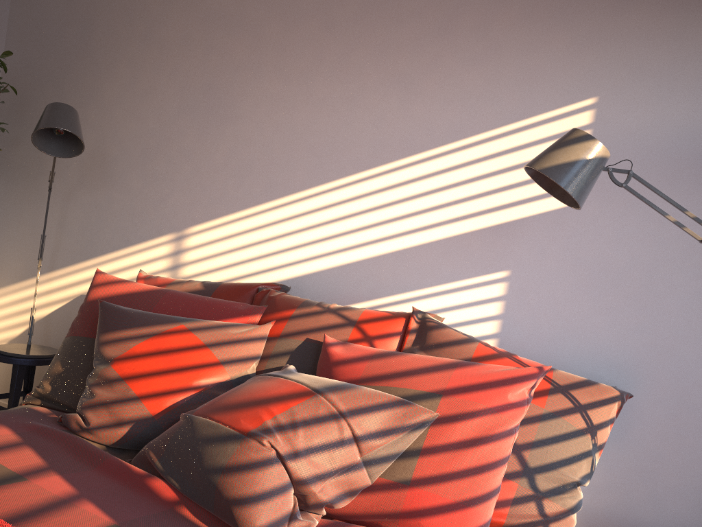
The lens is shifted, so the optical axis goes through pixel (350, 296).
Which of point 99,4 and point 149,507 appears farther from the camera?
point 99,4

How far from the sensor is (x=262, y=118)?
108 inches

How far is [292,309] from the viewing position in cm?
229

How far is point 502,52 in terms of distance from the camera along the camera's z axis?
2.27 metres

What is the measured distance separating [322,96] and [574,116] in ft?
3.42

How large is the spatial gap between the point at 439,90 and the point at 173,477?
172cm

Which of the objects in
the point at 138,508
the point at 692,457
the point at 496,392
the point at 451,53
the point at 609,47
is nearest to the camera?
the point at 138,508

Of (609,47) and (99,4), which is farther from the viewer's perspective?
(99,4)

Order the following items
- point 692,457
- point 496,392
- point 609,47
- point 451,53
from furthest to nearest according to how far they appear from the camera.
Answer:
point 451,53 → point 609,47 → point 692,457 → point 496,392

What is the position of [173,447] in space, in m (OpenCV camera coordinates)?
(-0.46, 0.39, 1.58)

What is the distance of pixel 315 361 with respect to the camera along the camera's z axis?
2089 mm

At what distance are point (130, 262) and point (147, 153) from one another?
55 centimetres

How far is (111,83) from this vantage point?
3.15m

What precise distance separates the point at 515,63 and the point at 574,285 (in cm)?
85

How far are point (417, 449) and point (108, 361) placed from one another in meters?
1.03

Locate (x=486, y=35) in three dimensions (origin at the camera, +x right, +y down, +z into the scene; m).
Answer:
(0.51, -0.99, 2.30)

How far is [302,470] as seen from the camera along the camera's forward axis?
1.43 metres

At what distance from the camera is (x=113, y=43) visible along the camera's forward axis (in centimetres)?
315

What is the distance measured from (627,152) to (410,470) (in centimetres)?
133

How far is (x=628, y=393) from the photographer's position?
6.57 feet

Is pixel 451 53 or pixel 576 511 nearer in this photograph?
pixel 576 511

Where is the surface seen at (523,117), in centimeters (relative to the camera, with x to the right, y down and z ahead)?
(63, -66, 223)

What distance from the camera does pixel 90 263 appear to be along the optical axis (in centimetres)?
318
